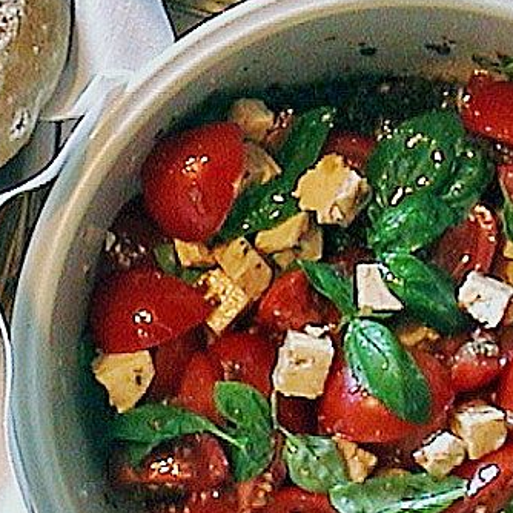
> What's the distance to the red tomato at (475, 503) from the camera position in centimetres?
Estimated at 66 centimeters.
> I want to know how far the tomato salad at (407, 367) is from the camera. [centimetres]
Approximately 65 centimeters.
> I'd like the distance from the camera to the spot at (509, 86). [centimetres]
Depth: 67 centimeters.
> How far from the camera would you say the basil leaf at (397, 499) is in centimetres?
66 centimeters.
> what depth is the spot at (372, 318) at
[centimetres]
Roughly 67 centimeters from the viewpoint.
